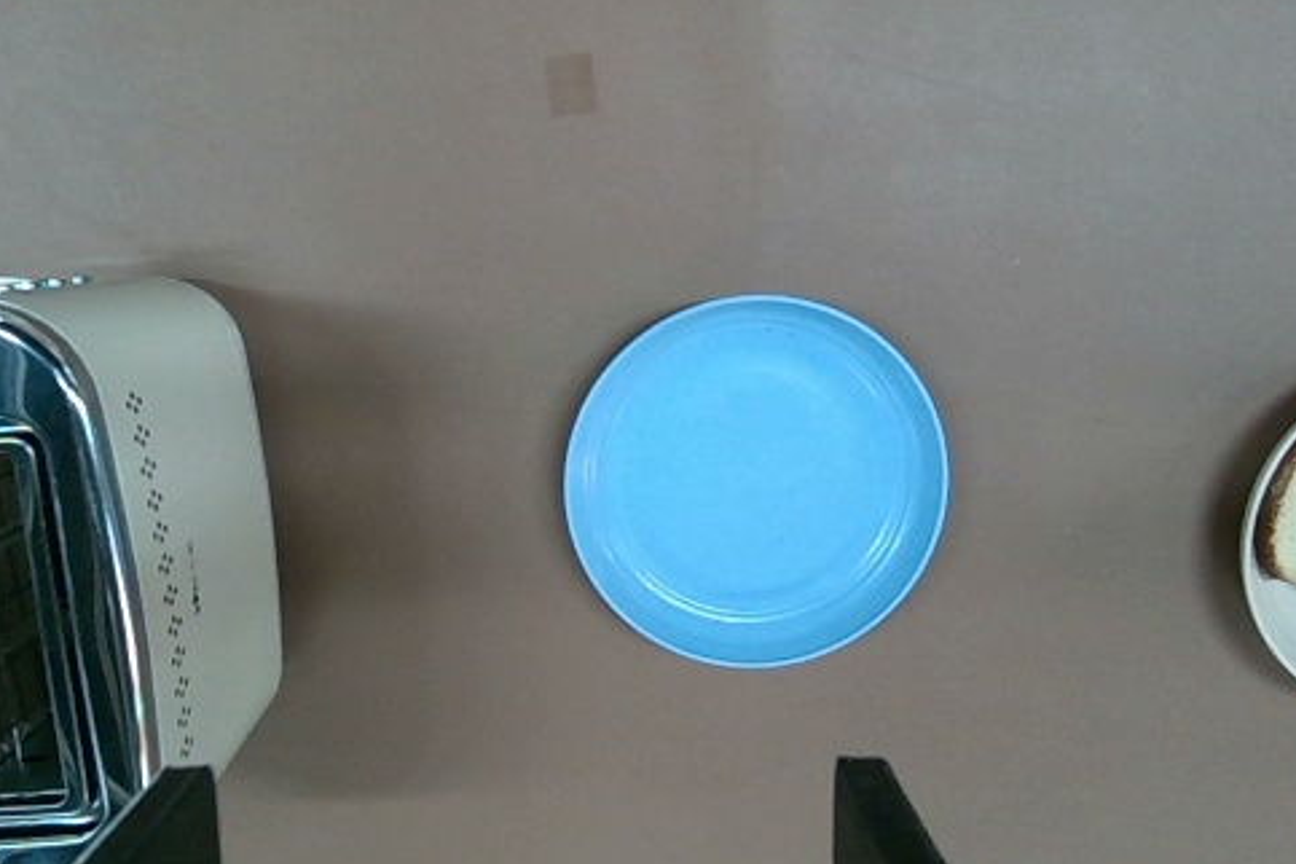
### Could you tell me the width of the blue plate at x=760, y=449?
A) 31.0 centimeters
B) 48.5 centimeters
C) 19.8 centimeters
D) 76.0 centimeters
C

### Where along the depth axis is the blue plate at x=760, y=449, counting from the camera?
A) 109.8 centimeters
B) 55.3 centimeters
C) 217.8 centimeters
B

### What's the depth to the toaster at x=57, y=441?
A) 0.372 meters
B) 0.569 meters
A

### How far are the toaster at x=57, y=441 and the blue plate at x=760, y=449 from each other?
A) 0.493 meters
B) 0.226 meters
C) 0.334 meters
C

